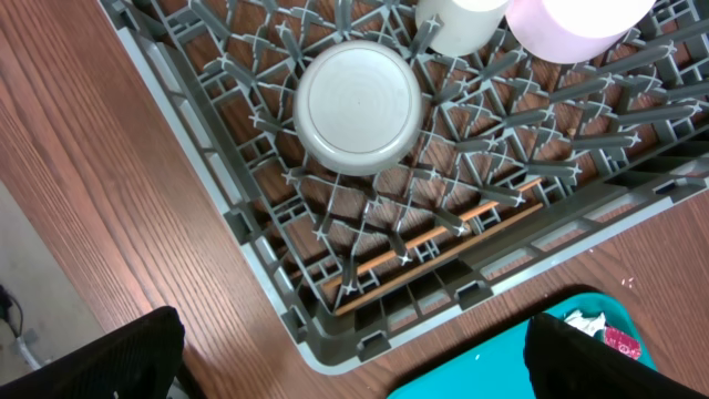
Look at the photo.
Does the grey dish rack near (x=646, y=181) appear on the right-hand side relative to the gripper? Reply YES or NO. YES
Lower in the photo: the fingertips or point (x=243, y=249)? The fingertips
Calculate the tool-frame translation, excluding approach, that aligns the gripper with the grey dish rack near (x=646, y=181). Right by 26.6 centimeters; down by 5.6 centimeters
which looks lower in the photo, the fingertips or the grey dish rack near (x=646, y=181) The fingertips
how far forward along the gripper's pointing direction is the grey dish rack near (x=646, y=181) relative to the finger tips About 23.1 centimeters
